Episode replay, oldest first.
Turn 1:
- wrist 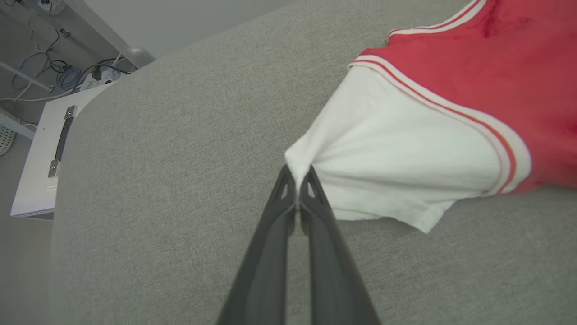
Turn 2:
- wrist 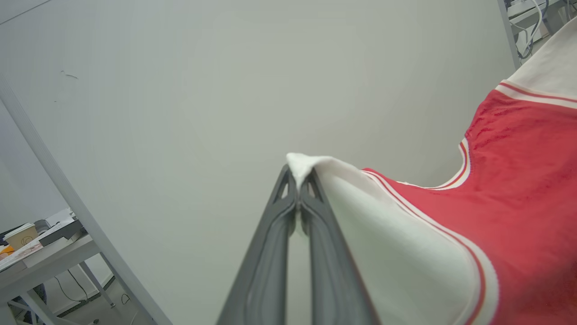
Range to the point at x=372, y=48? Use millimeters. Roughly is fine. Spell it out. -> five hundred five millimetres
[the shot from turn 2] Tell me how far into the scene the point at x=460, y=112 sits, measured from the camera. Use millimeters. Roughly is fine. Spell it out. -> five hundred sixty-six millimetres
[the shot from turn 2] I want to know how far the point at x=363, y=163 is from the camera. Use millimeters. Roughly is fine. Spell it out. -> five hundred thirty-four millimetres
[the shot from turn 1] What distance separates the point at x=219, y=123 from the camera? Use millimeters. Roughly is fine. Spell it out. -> two hundred twenty-four millimetres
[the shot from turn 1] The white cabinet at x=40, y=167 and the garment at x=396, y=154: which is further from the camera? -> the white cabinet
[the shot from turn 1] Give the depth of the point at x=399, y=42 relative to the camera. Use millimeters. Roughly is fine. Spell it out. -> two hundred six millimetres
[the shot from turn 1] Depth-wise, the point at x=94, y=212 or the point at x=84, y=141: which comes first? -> the point at x=94, y=212
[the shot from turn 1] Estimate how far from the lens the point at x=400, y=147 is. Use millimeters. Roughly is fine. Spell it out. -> one hundred twenty-five millimetres
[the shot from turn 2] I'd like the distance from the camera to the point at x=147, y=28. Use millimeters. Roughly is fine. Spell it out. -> four hundred millimetres
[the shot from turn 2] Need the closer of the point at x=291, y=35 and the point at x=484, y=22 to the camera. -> the point at x=291, y=35
